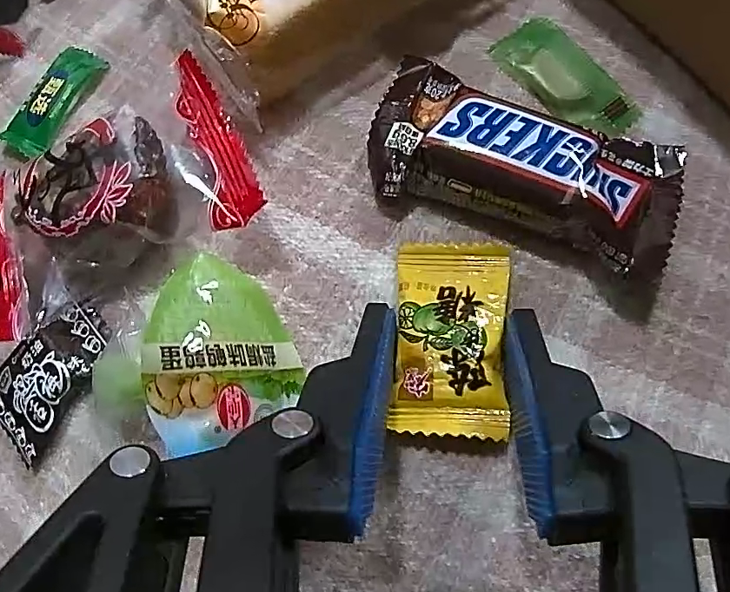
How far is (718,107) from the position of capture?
13.4 centimetres

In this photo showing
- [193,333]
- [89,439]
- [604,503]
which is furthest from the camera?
[89,439]

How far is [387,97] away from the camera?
138 mm

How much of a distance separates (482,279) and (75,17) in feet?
0.611

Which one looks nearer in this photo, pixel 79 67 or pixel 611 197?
pixel 611 197

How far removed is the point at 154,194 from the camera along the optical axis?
0.421ft

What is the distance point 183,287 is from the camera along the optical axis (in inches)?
4.52

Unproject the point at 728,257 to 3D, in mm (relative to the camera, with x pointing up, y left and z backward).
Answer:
(7, -100, -124)

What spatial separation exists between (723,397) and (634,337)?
1.22 inches

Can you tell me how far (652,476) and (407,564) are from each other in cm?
7.0

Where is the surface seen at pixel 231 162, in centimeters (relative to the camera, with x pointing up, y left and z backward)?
(3.1, 3.3, -12.5)

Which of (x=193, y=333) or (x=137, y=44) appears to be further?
(x=137, y=44)

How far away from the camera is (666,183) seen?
11.7 cm

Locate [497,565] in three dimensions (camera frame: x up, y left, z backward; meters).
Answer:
(-0.065, -0.028, -0.113)

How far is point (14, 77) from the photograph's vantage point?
16.7cm

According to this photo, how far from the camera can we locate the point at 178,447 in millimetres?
107

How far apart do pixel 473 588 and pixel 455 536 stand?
0.047 feet

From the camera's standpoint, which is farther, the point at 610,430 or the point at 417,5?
the point at 417,5

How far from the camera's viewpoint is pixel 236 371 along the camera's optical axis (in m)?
0.114

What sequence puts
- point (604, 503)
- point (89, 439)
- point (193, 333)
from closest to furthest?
point (604, 503), point (193, 333), point (89, 439)

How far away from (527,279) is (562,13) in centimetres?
9.2

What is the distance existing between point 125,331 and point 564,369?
11.0 centimetres

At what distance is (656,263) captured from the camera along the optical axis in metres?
0.112
